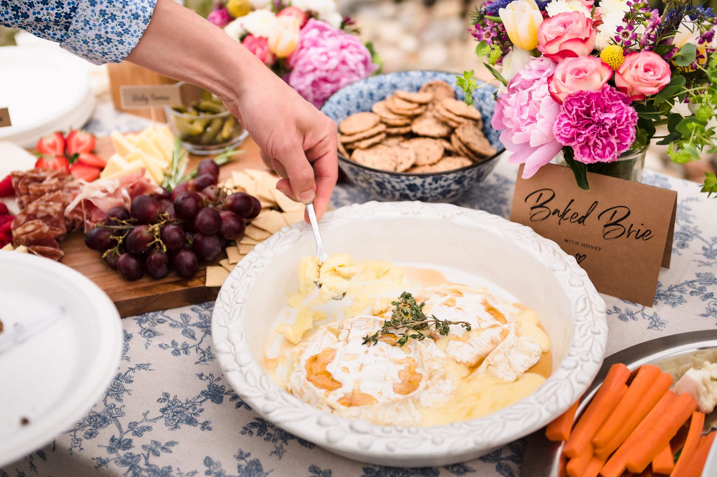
**Question:** Please estimate the real-world length of the kraft paper place card at 602,227, taking its longest visible dimension. Roughly is fine.
**Answer:** 150 mm

**Question:** I'm about to grab the blue and white speckled bowl at 407,180. How wide is it? Roughly is fine.
**Answer:** 176 mm

**Question:** Give the depth of the blue and white speckled bowl at 407,180 relative to the camera. Roughly is fine.
**Answer:** 684 mm

**Question:** How far into the scene is the kraft paper place card at 602,227, counting from the camera? Roughly is fine.
**Answer:** 608 mm

